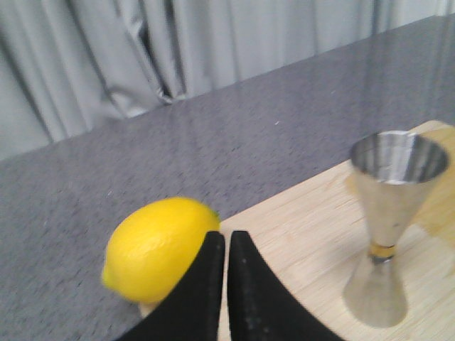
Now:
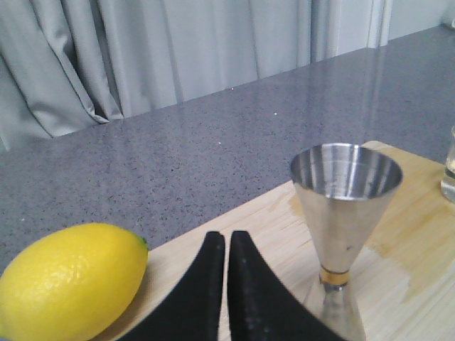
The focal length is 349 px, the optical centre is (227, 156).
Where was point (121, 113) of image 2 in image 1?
[185, 93]
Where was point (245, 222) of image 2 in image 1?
[301, 200]
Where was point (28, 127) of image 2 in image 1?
[106, 109]
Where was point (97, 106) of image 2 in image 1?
[165, 88]
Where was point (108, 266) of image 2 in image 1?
[190, 234]
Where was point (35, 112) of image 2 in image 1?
[112, 95]
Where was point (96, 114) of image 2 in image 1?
[164, 95]
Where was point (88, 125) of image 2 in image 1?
[156, 106]
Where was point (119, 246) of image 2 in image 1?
[197, 218]
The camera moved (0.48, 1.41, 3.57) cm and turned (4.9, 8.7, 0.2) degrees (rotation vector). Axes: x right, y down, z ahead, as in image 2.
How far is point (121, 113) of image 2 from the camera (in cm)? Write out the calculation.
In image 1: (185, 93)
Lens distortion: small
Without the rotation = (185, 93) rotated by (-4.9, -8.7, -0.2) degrees = (130, 122)
Shift in x = 130 - 121 = 9 px, too small to triangulate
Depth by eye ~ 59.1 cm
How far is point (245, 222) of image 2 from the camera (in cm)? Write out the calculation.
In image 1: (301, 200)
Lens distortion: small
Without the rotation = (301, 200) rotated by (-4.9, -8.7, -0.2) degrees = (248, 229)
Shift in y = 229 - 222 = 7 px, too small to triangulate
Depth by eye ~ 30.6 cm
